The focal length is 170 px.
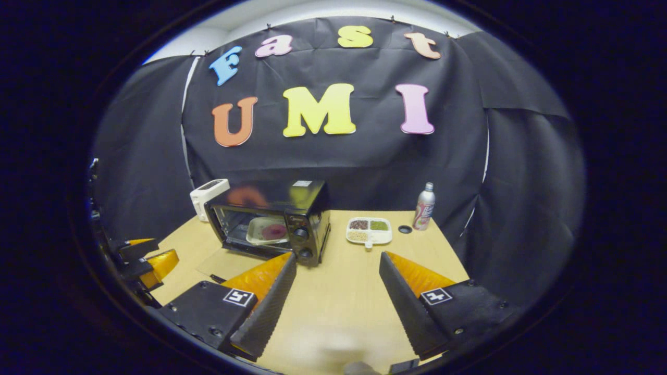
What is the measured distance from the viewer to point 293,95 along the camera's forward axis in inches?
25.77

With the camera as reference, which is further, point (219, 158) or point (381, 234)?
point (219, 158)

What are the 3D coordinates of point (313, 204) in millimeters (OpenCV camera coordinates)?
(-50, 35, 392)

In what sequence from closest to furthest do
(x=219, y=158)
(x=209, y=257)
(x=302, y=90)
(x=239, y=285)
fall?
(x=239, y=285), (x=209, y=257), (x=302, y=90), (x=219, y=158)

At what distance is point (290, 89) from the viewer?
0.643m

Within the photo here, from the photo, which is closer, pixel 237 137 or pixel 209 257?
pixel 209 257

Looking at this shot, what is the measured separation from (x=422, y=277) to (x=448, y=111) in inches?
33.15

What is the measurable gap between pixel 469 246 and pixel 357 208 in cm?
73.6

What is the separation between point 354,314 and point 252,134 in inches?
35.95

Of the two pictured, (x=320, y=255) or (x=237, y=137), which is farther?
(x=237, y=137)

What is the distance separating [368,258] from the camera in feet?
1.430

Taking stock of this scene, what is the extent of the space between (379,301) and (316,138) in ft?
2.387

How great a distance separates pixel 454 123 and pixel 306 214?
798 millimetres

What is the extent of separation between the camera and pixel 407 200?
2.489 ft

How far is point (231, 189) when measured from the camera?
51.0 cm

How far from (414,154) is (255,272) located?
29.91 inches

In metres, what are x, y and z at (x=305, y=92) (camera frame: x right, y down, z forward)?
(-0.139, -0.528, 0.647)

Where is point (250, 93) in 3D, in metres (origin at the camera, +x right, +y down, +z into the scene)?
(-0.437, -0.580, 0.637)

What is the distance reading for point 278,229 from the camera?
493 mm

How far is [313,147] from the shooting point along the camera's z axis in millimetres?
735

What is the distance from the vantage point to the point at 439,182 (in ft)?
2.279

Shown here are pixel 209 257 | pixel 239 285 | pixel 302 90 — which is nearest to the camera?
pixel 239 285

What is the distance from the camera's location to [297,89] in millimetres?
642
